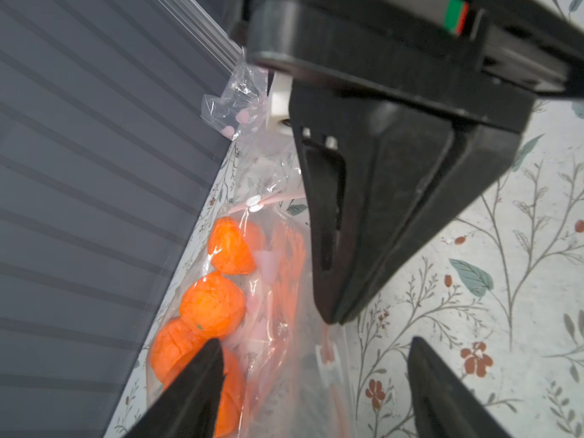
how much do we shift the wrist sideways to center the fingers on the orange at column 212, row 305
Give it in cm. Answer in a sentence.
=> Centering the tool tip on the orange at column 212, row 305 calls for a sideways translation of 10.4 cm to the left.
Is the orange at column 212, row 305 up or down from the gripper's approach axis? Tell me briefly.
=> Go down.
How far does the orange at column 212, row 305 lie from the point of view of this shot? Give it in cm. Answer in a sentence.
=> The scene depth at the orange at column 212, row 305 is 29.6 cm.
